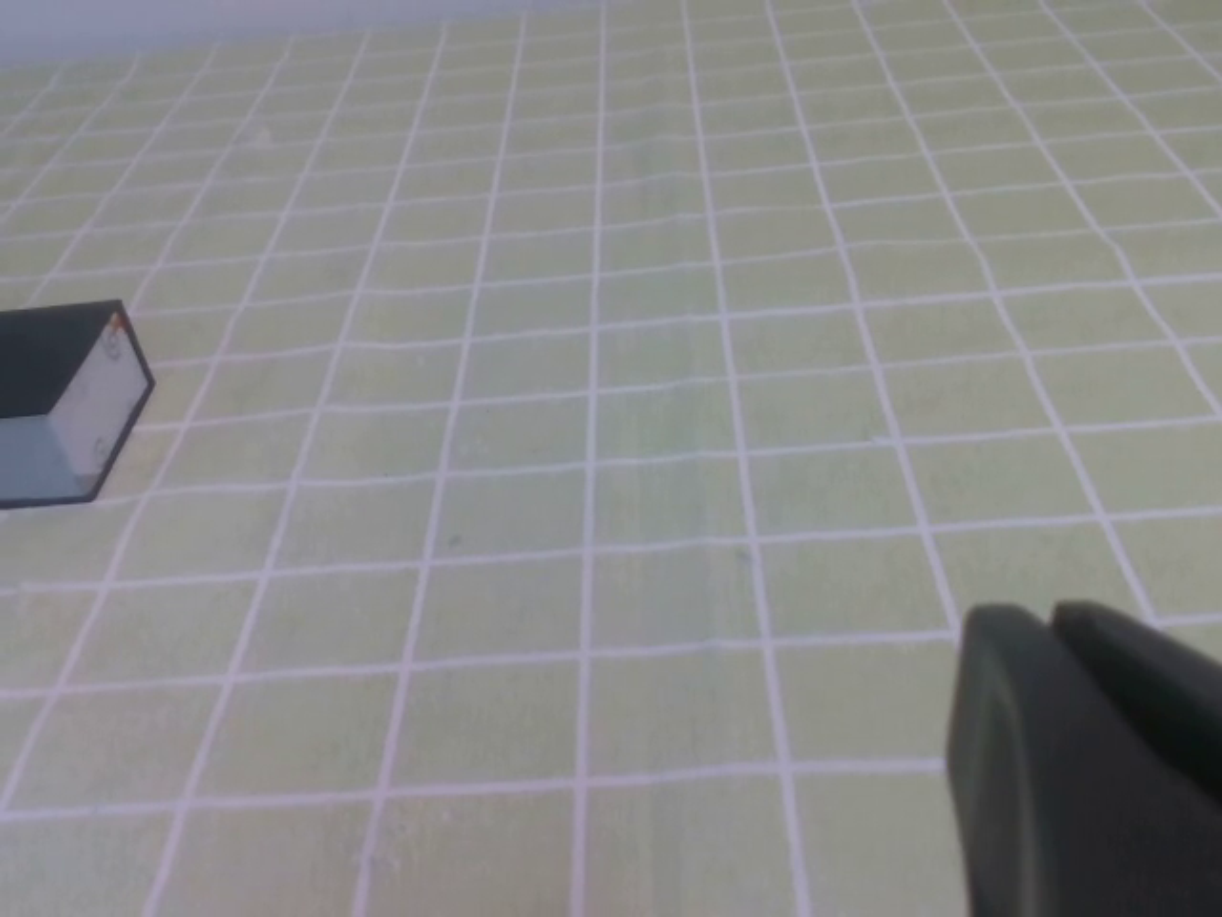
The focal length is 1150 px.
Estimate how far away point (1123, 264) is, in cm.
43.0
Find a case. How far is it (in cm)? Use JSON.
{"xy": [67, 404], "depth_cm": 38.0}
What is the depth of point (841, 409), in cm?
38.1
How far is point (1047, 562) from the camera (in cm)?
32.1
